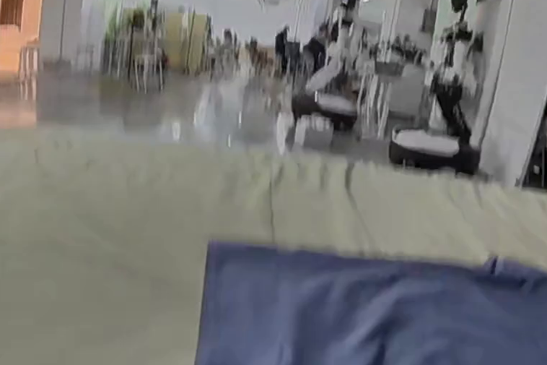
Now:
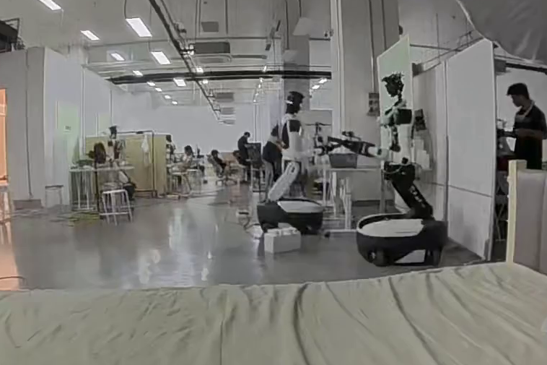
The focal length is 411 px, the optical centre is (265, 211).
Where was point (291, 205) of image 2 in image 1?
[327, 100]
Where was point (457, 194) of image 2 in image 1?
[497, 125]
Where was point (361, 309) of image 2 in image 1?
[413, 195]
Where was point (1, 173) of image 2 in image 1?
[33, 33]
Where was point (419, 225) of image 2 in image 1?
[455, 146]
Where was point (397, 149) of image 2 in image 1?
[450, 65]
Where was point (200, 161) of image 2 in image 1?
[237, 48]
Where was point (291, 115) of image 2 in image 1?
[345, 12]
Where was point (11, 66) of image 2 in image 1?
out of view
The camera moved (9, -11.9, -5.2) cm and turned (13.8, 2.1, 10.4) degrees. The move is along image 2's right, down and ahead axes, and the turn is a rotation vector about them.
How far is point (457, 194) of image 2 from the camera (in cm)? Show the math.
In image 1: (497, 125)
Lens distortion: too large to triangulate
Estimated depth ≈ 348.4 cm
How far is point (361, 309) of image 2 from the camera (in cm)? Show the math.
In image 1: (413, 195)
Lens distortion: too large to triangulate
Estimated depth ≈ 104.2 cm
